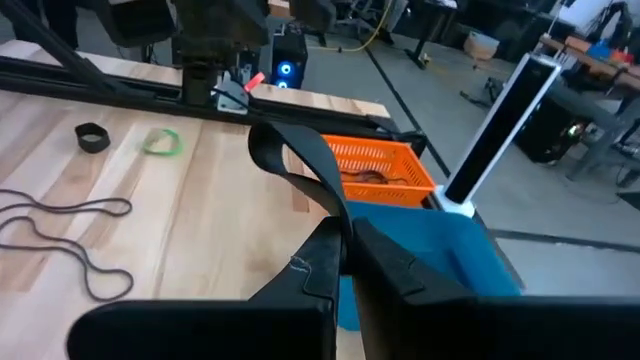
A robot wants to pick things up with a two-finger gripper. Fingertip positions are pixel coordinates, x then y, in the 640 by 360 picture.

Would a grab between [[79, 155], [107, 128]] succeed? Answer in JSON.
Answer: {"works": true}

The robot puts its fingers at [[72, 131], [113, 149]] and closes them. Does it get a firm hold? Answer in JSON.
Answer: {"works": true}

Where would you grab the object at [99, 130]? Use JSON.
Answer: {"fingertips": [[67, 143], [117, 138]]}

